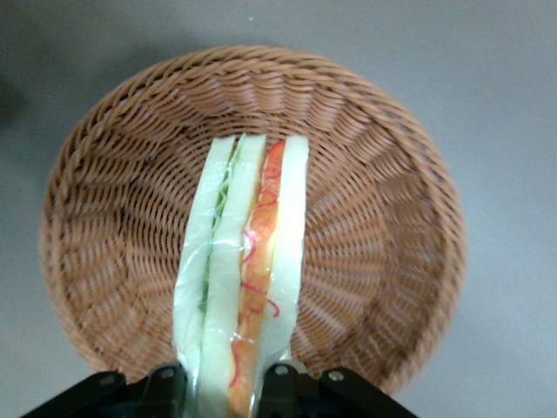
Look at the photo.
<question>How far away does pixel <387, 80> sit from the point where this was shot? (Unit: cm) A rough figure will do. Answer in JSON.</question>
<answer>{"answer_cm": 25}</answer>
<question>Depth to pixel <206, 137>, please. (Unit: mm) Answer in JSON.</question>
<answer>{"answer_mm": 251}</answer>
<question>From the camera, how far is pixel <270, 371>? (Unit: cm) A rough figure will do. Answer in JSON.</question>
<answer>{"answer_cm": 12}</answer>
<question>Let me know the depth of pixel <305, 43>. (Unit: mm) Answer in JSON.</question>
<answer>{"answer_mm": 245}</answer>
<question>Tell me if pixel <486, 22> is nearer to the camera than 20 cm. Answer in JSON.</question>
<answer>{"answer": false}</answer>
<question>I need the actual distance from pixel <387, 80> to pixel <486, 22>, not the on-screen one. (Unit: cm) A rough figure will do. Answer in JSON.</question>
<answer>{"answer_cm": 8}</answer>
